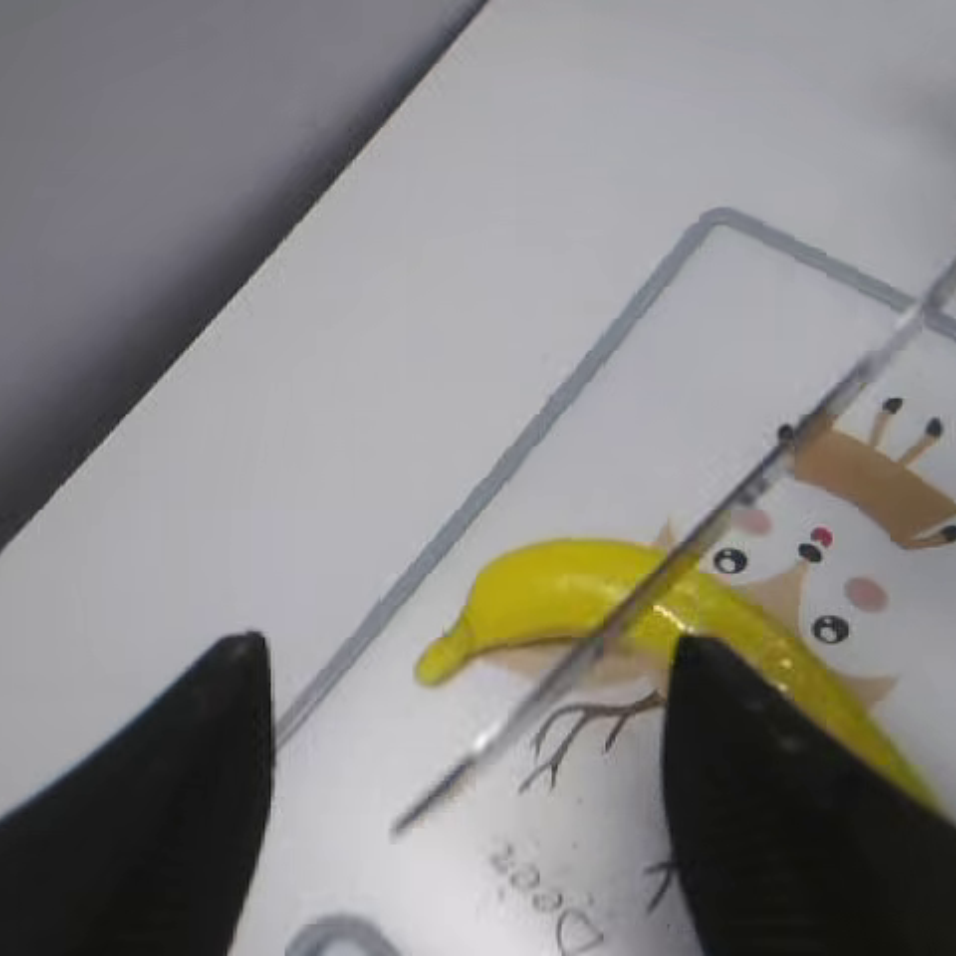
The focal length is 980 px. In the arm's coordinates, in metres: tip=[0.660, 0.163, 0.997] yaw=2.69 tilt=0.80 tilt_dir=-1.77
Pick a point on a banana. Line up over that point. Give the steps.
Banana: pixel (552, 588)
Where the gripper would land: (627, 815)
Error right in the picture ≈ -0.018 m
Error up in the picture ≈ 0.069 m
Picture right, in the arm's axes = (cos(yaw), sin(yaw)) = (cos(2.69), sin(2.69)) = (-0.900, 0.436)
Picture up, in the arm's axes = (-sin(yaw), cos(yaw)) = (-0.436, -0.900)
Move = error right · picture right + error up · picture up = -0.018 · (-0.900, 0.436) + 0.069 · (-0.436, -0.900) = (-0.014, -0.070) m
New position = tip + move = (0.660, 0.163) + (-0.014, -0.070) = (0.646, 0.093) m
Length of the move = √((-0.014)² + (-0.070)²) = 0.071 m
Lined up to begin with (within 0.02 m)? 0.071 ≥ 0.02, so no
